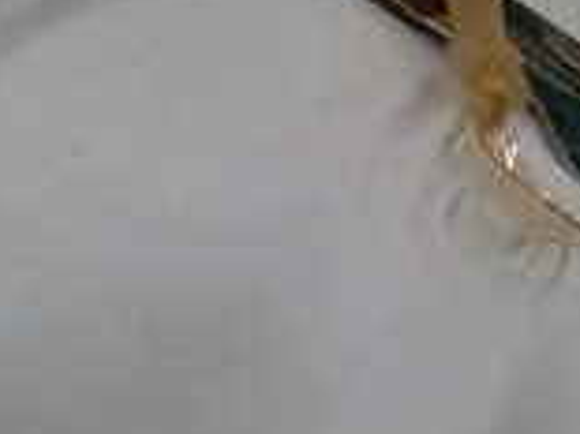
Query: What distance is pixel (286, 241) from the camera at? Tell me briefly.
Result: Approximately 16.5 cm.
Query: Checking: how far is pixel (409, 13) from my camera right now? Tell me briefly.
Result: Maybe 21.4 cm.
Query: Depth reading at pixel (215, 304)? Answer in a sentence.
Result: Pixel (215, 304) sits about 15.2 cm away.
